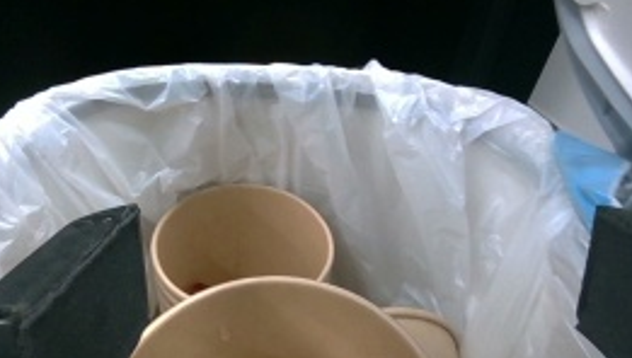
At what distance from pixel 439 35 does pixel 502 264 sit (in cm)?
146.8

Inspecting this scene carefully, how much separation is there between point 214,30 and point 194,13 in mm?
65

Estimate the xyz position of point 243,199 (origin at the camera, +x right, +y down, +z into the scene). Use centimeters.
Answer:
(-3.3, 1.0, 24.1)

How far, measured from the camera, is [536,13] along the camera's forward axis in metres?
1.387

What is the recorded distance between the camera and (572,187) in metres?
0.166

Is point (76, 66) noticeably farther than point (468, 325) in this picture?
Yes

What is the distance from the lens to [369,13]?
1.460m

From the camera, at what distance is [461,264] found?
21.5 centimetres

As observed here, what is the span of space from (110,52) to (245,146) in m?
1.254

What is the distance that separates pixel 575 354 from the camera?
15.8cm

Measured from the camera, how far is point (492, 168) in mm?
208

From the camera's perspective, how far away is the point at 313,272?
226 mm

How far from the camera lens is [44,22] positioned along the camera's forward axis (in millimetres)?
1253

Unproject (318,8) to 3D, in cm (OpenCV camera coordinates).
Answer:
(0.7, -45.2, 141.0)

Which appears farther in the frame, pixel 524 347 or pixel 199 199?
pixel 199 199

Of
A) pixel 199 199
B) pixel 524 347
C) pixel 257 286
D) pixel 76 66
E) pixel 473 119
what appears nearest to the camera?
pixel 257 286

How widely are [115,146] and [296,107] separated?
73mm

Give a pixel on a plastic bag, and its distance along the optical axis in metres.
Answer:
(412, 148), 0.213 metres
